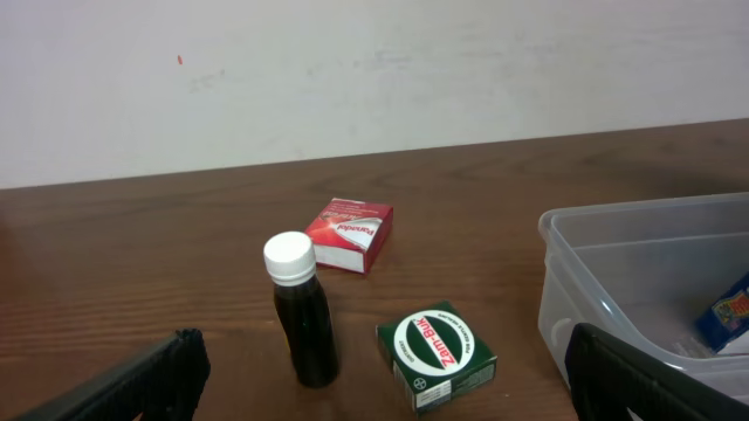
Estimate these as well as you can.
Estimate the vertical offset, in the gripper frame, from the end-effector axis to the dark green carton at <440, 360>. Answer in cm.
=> You'd move 12.7cm down.
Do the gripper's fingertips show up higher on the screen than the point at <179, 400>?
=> Yes.
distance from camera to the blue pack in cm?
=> About 26.0cm from the camera.
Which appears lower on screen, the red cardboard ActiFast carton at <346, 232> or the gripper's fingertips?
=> In the shot, the gripper's fingertips appear lower than the red cardboard ActiFast carton at <346, 232>.
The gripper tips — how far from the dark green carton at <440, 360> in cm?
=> It measures 17.3cm.
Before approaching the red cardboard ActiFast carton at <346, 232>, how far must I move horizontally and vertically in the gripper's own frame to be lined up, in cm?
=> Move 3.0cm to the left and 11.0cm down.
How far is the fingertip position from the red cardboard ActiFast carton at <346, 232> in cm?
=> It measures 27.9cm.
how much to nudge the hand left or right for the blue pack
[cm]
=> Around 23.9cm to the right.
